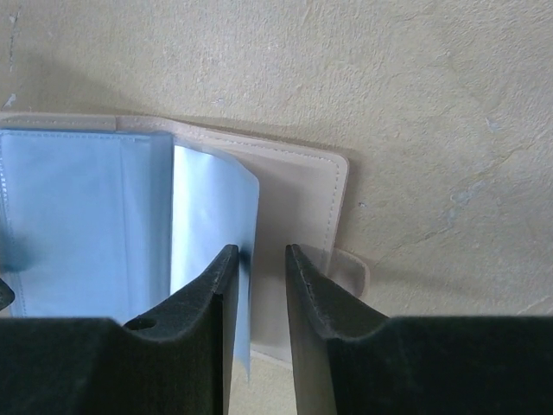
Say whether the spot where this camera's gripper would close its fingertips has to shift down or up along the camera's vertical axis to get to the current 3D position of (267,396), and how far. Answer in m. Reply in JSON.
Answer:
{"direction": "down", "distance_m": 0.084}

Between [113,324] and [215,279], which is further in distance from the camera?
[215,279]

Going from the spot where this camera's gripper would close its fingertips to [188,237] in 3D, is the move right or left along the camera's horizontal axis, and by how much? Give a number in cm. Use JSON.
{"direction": "left", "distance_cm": 3.4}

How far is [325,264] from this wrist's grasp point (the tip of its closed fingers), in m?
0.032

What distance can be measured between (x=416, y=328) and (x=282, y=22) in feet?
0.423

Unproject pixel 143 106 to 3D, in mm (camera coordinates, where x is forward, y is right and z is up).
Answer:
(161, -58, 43)

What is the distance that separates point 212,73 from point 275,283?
95mm

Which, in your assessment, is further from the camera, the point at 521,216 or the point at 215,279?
the point at 521,216

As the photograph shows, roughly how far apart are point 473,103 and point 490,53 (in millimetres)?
16

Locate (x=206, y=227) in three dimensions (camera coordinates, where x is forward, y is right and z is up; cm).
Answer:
(16.9, -3.2, -0.9)

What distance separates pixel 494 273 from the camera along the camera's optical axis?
14.8 centimetres

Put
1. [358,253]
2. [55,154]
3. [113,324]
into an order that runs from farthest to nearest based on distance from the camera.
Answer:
[358,253]
[55,154]
[113,324]

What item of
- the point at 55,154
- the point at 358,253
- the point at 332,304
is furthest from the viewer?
the point at 358,253

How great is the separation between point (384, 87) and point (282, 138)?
4.2cm

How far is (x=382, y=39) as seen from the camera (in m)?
0.131

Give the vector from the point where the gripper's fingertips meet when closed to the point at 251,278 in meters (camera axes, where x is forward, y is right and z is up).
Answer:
(0.026, -0.006, -0.016)

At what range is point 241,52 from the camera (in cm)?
14.3

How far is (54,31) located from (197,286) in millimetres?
137

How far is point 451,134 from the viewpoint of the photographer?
13.5 centimetres

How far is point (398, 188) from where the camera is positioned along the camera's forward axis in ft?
0.480

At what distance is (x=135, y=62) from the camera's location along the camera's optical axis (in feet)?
0.510

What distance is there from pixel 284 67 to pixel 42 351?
0.130m

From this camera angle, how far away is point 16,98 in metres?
0.176

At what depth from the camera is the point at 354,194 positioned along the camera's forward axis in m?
0.151

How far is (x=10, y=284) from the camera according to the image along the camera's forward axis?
0.152 metres

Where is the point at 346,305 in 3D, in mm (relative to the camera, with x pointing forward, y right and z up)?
(85, 16, -22)
